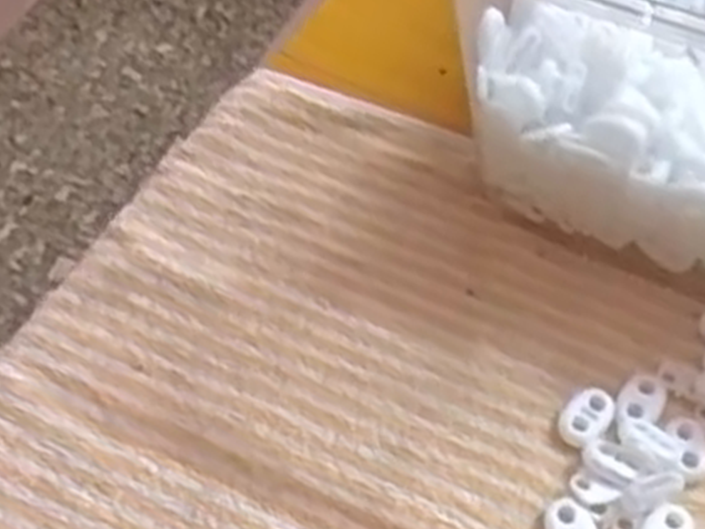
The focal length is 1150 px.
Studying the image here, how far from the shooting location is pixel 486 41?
374 millimetres

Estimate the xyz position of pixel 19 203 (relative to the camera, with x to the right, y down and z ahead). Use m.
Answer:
(-0.314, -0.058, 1.109)

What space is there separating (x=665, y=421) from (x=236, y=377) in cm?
14.6

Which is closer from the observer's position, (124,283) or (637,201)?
(637,201)

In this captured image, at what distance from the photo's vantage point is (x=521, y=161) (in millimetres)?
392

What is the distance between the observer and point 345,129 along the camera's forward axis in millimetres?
462

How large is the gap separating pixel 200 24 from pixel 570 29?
0.897 meters

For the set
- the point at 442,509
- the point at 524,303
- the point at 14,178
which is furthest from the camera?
the point at 14,178

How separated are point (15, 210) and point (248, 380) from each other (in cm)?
76.6

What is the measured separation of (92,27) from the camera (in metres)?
1.220

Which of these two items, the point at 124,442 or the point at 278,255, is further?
the point at 278,255

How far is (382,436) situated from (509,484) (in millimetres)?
45

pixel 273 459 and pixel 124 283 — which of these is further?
pixel 124 283

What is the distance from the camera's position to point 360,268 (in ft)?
1.388

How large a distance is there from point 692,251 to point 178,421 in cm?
18.3

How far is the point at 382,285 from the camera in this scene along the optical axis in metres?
0.418

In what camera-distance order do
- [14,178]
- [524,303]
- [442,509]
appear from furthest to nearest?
[14,178], [524,303], [442,509]

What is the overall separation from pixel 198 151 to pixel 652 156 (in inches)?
7.03

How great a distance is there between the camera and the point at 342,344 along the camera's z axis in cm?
40.4

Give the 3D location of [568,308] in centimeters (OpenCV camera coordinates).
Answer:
(7.8, 1.6, 41.2)

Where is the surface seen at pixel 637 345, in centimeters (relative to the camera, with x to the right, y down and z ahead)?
(10.0, 2.9, 40.2)

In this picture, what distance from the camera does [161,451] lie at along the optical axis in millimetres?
385

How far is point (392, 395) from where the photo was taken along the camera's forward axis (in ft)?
1.290
